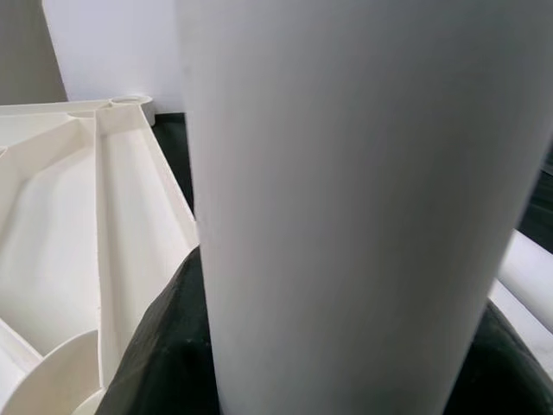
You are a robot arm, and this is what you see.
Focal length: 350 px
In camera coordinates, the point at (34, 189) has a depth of 33cm.
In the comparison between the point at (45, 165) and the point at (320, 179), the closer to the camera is the point at (320, 179).
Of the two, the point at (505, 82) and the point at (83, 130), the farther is the point at (83, 130).
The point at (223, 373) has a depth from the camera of 6cm.
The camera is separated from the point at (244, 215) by 5cm.
